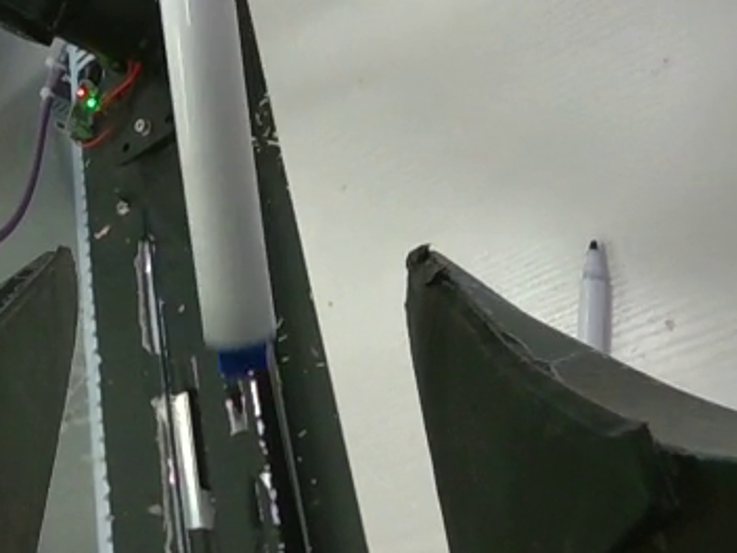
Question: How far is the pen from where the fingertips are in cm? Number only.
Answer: 22

